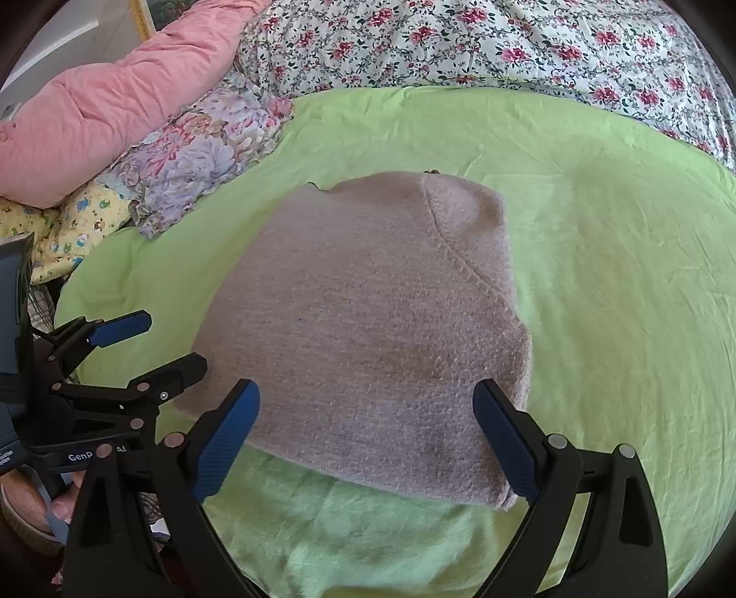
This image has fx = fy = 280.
1. Not the pixel distance, the real one: how far is the spot at pixel <530, 203> from the spot at pixel <511, 475>?
309 mm
2. State how much farther from the camera the spot at pixel <530, 203> is than the spot at pixel <519, 317>.
141 mm
3. Which one's further back, the spot at pixel <342, 347> or the spot at pixel <392, 204>?
the spot at pixel <392, 204>
4. How far away does the spot at pixel <504, 100> sit from the point where this was shot?
359 mm
